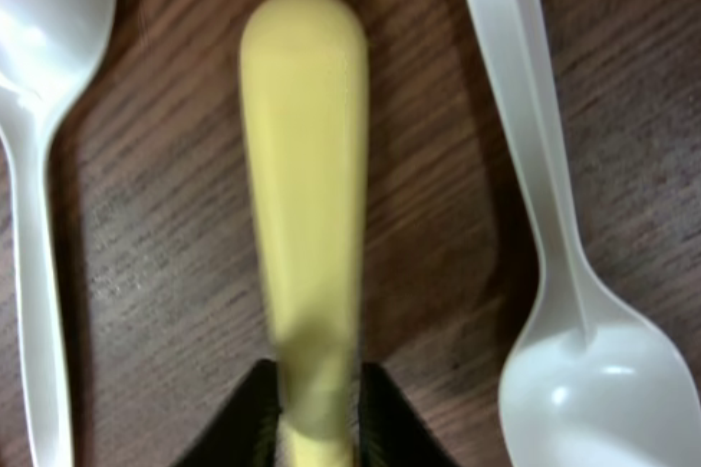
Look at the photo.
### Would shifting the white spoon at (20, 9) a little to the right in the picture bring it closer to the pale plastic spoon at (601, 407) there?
yes

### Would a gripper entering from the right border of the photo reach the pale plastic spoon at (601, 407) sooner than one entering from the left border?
yes

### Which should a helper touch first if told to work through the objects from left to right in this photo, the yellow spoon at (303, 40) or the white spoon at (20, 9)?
the white spoon

